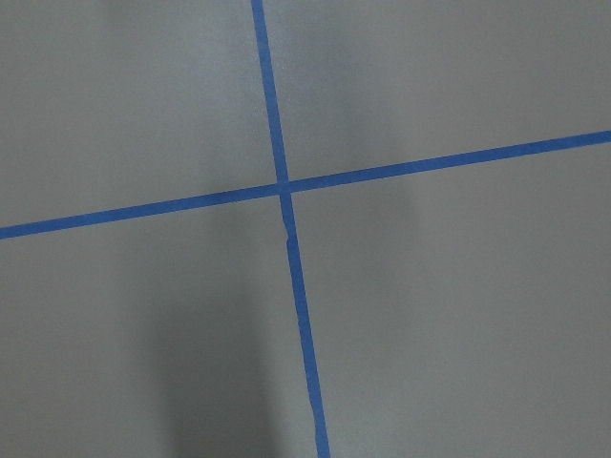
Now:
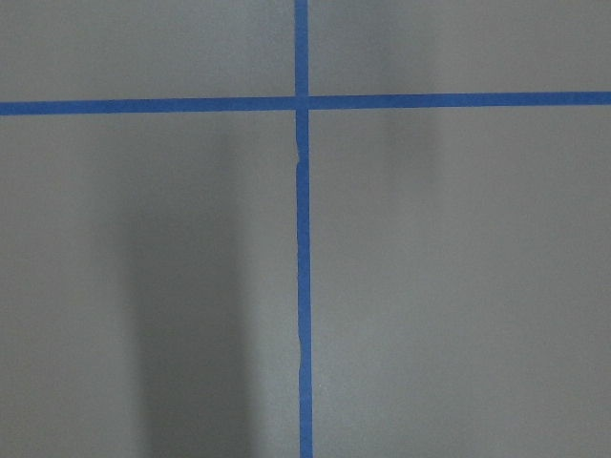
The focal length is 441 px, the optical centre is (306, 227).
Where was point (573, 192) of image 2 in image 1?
[540, 231]
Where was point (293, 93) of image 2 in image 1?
[275, 181]
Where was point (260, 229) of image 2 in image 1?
[261, 305]
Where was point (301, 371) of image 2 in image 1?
[317, 437]
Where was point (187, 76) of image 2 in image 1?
[182, 180]
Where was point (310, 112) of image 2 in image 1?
[292, 194]
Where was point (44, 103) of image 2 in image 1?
[60, 220]
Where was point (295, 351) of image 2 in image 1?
[309, 418]
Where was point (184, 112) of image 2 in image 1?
[182, 210]
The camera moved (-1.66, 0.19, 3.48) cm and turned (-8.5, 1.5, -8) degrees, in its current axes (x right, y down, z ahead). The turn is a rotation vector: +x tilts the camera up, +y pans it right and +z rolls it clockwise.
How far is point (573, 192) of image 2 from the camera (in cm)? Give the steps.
Match in image 1: (540, 231)
Lens distortion: small
Corrected for the turn = (540, 231) rotated by (8.5, -1.5, 8) degrees = (528, 197)
Disparity in x = 528 − 573 = -45 px
Pixels from centre = 528 − 306 = 222 px
Depth = (focal length × move right − pixels from centre × move ahead) ÷ disparity = (441 × (-1.66) − 222 × 3.48) ÷ (-45) = (-732.06 − 772.56) ÷ (-45) = -1504.62 ÷ (-45) = 33.4 cm
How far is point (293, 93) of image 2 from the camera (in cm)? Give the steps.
Match in image 1: (275, 181)
Lens distortion: small
Corrected for the turn = (275, 181) rotated by (8.5, -1.5, 8) degrees = (274, 109)
Disparity in x = 274 − 293 = -19 px
Pixels from centre = 274 − 306 = -32 px
Depth = (focal length × move right − pixels from centre × move ahead) ÷ disparity = (441 × (-1.66) − (-32) × 3.48) ÷ (-19) = (-732.06 − (-111.36)) ÷ (-19) = -620.7 ÷ (-19) = 32.7 cm
